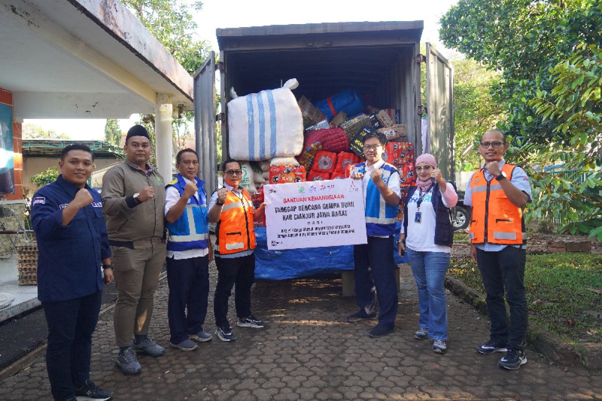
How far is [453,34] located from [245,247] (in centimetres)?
987

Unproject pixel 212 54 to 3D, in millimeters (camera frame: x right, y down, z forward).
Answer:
(-928, -1533, 4680)

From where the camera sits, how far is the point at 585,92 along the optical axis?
3.32 meters

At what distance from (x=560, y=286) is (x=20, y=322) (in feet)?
19.4

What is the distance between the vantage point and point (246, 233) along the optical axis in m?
3.82

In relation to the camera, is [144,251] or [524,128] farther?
[524,128]

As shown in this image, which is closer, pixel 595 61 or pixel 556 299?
pixel 595 61

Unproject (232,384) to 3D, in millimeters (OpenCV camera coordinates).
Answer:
(-460, 1227, 2979)

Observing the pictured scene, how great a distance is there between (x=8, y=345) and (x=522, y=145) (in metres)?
5.25

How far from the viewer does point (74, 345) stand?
8.89ft

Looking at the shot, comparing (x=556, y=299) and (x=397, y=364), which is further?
(x=556, y=299)

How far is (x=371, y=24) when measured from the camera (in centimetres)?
448

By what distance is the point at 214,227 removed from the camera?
390 cm

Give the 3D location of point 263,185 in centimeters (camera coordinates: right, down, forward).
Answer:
(-39, -15, 454)

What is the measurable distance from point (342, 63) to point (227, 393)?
176 inches

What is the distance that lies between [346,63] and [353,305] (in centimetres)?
316

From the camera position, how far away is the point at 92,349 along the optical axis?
373cm

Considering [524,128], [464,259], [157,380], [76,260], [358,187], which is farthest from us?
[464,259]

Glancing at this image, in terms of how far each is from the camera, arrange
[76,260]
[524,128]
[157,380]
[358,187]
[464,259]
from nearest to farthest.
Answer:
[76,260], [157,380], [358,187], [524,128], [464,259]

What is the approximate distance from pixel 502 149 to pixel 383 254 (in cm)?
130

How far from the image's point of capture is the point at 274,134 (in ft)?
15.7

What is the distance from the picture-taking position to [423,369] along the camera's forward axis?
10.3 ft

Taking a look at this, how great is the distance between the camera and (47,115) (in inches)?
335
